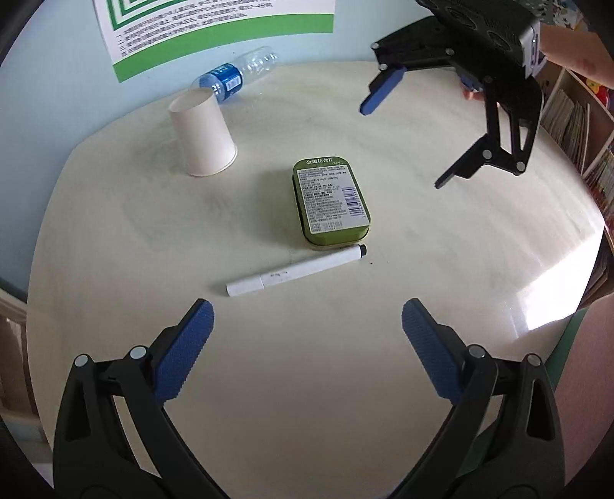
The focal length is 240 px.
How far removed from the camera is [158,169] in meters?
0.262

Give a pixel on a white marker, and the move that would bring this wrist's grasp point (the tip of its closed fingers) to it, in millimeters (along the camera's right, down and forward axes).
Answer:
[296,270], offset (-10, -10, 67)

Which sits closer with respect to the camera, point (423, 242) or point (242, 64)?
point (423, 242)

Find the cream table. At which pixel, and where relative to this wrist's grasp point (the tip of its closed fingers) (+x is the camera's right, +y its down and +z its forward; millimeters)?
[307,384], offset (0, 75, 26)

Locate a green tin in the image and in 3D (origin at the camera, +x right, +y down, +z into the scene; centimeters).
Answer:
(330, 200), at (2.1, -3.7, 20.9)

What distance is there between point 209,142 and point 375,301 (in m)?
0.230

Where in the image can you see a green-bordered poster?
(214,22)

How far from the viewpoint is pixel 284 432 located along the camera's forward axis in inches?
5.38

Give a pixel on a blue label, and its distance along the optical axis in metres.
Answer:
(234, 78), 0.306 metres

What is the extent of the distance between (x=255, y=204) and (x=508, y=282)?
0.297 m

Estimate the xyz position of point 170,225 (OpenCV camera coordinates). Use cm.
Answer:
(-14.7, -1.6, 22.1)

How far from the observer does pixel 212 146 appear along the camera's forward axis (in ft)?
0.751

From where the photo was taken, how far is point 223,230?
219mm

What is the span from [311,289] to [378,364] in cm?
8.5

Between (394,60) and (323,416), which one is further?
(394,60)

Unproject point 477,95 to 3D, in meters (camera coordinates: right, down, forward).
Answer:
(0.172, -0.149, 0.157)

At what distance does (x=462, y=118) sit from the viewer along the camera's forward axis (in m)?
0.345

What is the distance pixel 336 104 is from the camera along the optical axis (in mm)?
327

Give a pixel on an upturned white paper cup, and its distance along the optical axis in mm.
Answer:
[202,136], 214 mm

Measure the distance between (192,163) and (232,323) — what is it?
185mm

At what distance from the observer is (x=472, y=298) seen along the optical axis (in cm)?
18.7

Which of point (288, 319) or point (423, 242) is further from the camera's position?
point (423, 242)

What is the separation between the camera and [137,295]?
0.603 ft
